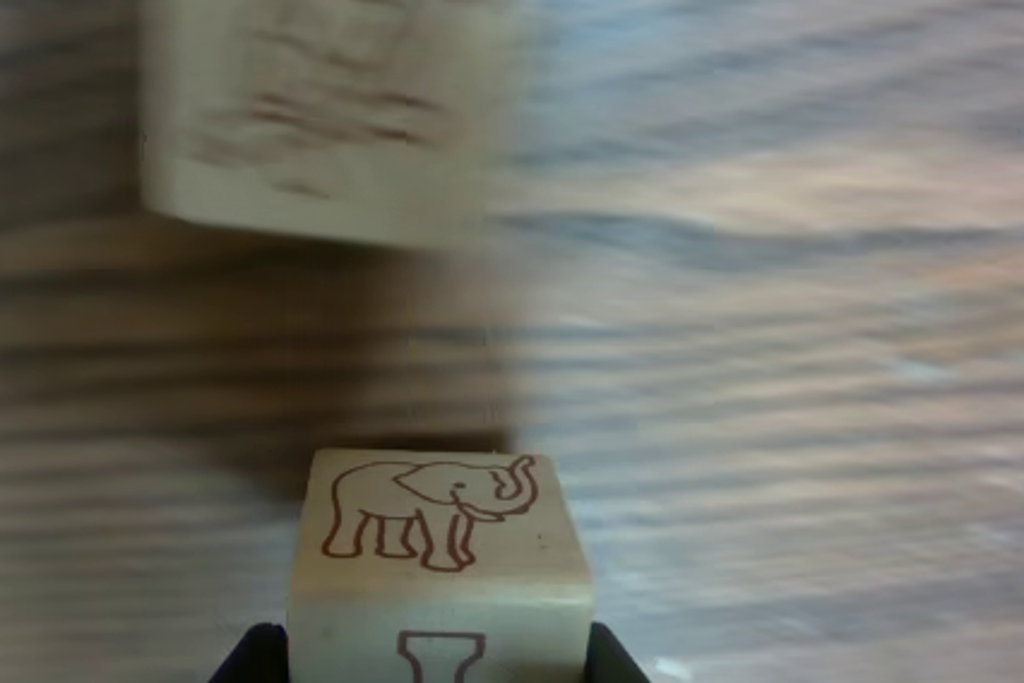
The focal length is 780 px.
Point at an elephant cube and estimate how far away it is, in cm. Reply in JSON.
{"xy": [441, 600], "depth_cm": 8.0}
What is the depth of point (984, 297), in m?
0.107
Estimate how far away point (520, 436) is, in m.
0.113
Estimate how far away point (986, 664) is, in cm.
13.5
